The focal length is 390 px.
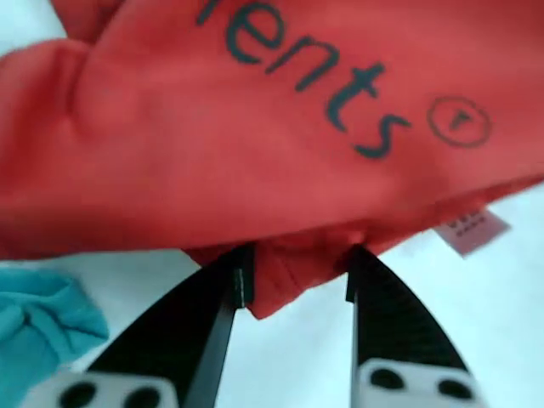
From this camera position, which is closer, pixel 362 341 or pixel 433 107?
pixel 362 341

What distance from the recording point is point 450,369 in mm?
80

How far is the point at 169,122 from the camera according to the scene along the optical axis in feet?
0.365

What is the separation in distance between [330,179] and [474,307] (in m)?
0.070

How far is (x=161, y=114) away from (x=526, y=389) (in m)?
0.172

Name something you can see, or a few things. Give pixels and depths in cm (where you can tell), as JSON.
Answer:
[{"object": "teal shirt", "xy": [42, 320], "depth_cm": 11.7}, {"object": "small sewn label", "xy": [472, 230]}]

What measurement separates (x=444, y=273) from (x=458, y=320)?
0.068ft

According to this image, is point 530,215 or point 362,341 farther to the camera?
point 530,215

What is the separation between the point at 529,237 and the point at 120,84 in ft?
0.440

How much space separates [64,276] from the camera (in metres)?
0.128

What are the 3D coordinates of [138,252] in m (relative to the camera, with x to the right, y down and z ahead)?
(-0.041, 0.018, 0.128)

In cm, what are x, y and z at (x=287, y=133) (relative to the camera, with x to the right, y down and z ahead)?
(0.8, -2.0, 11.7)

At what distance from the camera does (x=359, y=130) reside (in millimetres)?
120

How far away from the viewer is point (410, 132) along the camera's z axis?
12.1cm

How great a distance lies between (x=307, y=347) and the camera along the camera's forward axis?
0.474 ft

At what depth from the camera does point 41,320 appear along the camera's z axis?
0.117 m

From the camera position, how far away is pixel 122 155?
0.362ft
